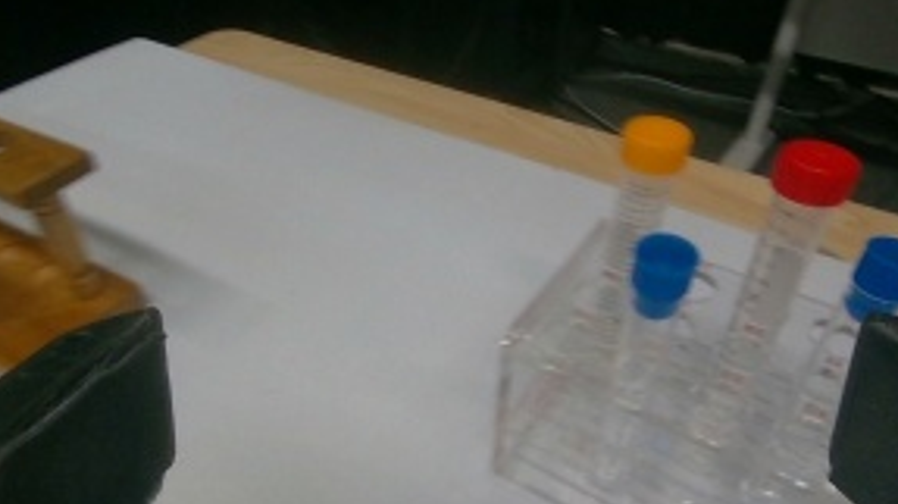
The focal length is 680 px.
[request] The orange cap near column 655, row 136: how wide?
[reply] around 2.0 cm
